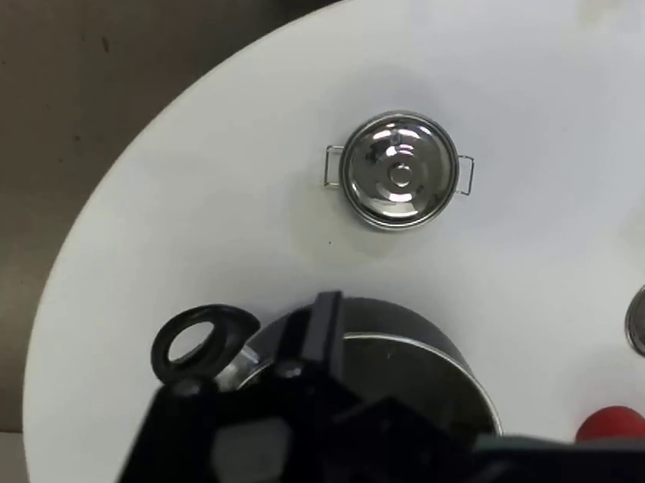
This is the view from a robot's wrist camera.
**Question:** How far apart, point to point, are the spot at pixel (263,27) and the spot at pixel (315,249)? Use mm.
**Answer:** 855 mm.

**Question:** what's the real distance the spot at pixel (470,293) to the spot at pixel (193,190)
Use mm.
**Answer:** 280 mm.

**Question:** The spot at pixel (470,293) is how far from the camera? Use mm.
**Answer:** 552 mm.

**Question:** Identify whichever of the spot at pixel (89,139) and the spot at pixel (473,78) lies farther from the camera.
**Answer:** The spot at pixel (89,139).

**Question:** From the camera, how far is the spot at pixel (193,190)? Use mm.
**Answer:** 526 mm.

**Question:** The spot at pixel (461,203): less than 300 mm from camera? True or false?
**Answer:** False.

